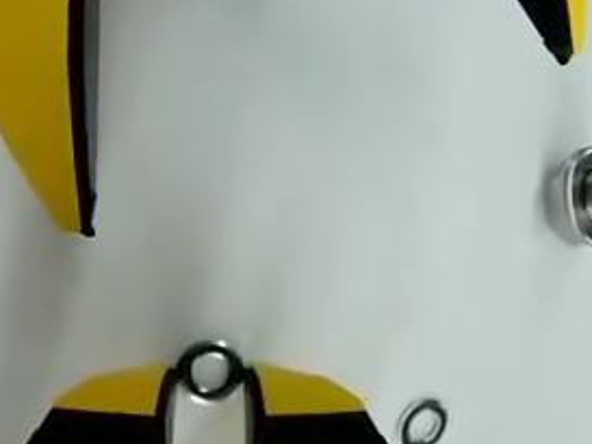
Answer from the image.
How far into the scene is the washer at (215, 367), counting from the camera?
The depth is 126 mm.
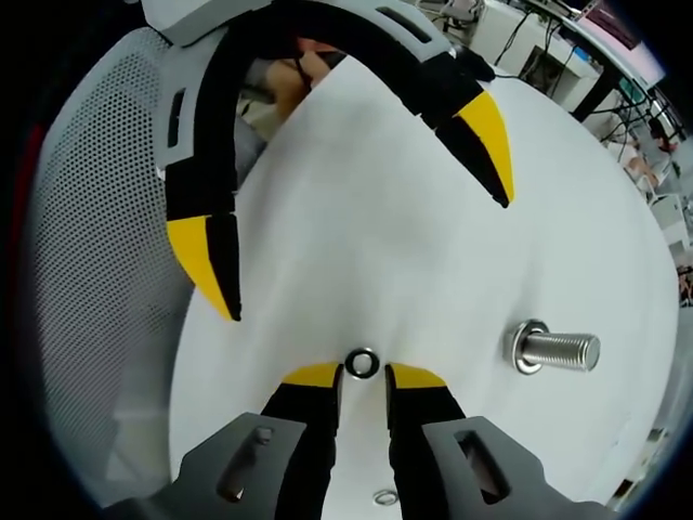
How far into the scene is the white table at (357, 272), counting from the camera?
The depth is 133 mm.
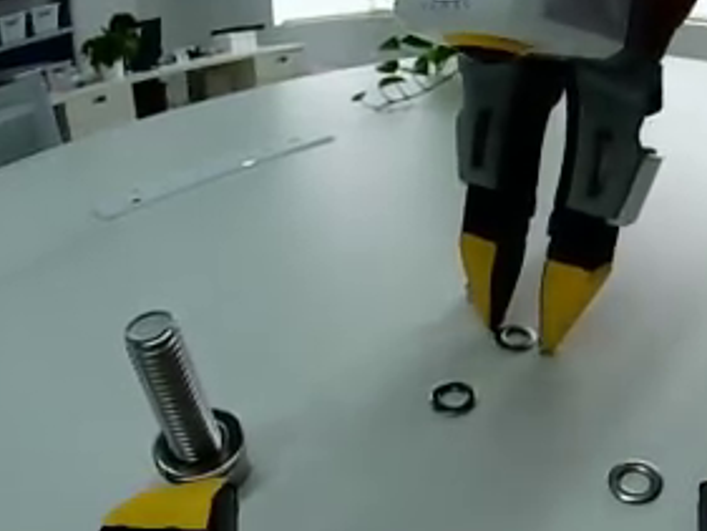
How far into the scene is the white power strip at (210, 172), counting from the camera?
The depth is 579 mm.
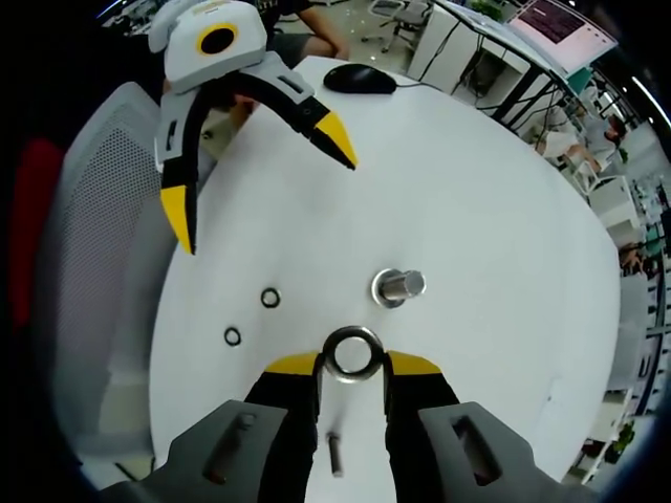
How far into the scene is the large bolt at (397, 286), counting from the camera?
The depth is 154 mm.
